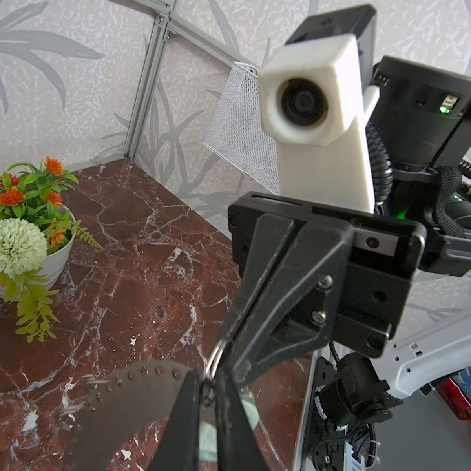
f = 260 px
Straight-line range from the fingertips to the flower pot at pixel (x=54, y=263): 35.3 centimeters.
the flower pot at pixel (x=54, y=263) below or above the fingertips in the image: Above.
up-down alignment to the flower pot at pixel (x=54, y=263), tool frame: Down: 11.4 centimeters.
